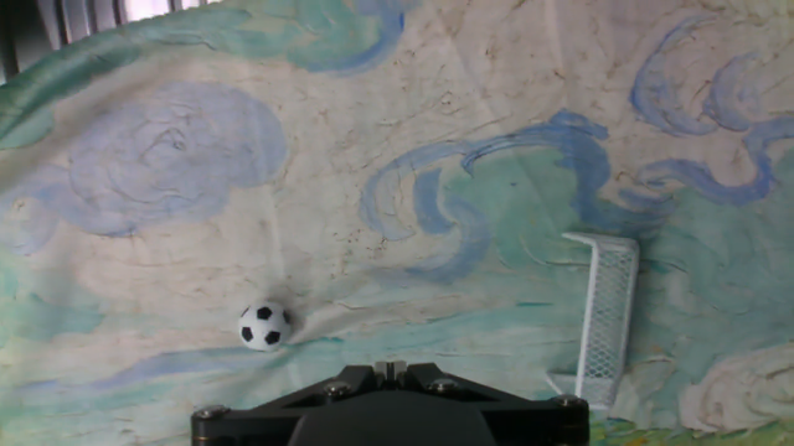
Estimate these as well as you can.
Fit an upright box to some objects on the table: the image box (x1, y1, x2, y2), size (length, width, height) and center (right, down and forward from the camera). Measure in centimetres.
white toy soccer goal: [548, 233, 639, 410]; [12.6, 5.8, 6.4]; [14.0, 6.7, 39.0] cm
small soccer ball: [238, 301, 292, 352]; [3.3, 3.3, 3.0]; [-9.0, 7.1, 39.3] cm

